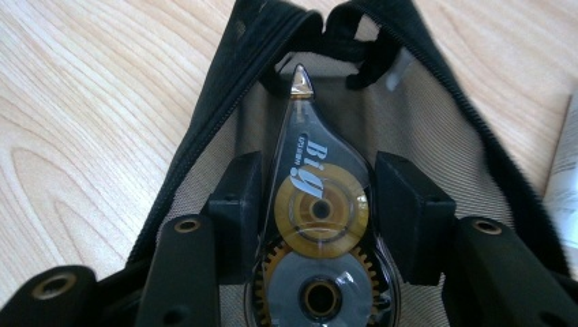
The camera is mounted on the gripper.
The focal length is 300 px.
**Question:** Checking: how far is pixel (205, 245) from my camera right now?
Options: 1.4 cm | 2.9 cm | 0.6 cm | 6.3 cm
**Answer:** 6.3 cm

**Question:** Does pixel (18, 229) lie beyond 9 cm of the camera?
Options: No | Yes
**Answer:** Yes

**Question:** Would you say pixel (15, 274) or pixel (160, 19) is farther from the camera?
Options: pixel (160, 19) | pixel (15, 274)
**Answer:** pixel (160, 19)

**Question:** What's the depth to pixel (300, 150)?
Options: 9.3 cm | 29.7 cm | 16.6 cm
**Answer:** 9.3 cm

**Question:** hey which is further back, pixel (423, 270) or pixel (344, 38)
Options: pixel (423, 270) | pixel (344, 38)
**Answer:** pixel (344, 38)

**Question:** Distance between pixel (205, 245) and pixel (15, 274) please
Options: 14.1 cm | 7.6 cm | 2.2 cm | 4.1 cm
**Answer:** 14.1 cm

**Question:** Could you work out the distance between pixel (18, 229) and pixel (423, 270)?
Options: 8.7 cm | 2.0 cm | 18.3 cm | 4.2 cm
**Answer:** 18.3 cm

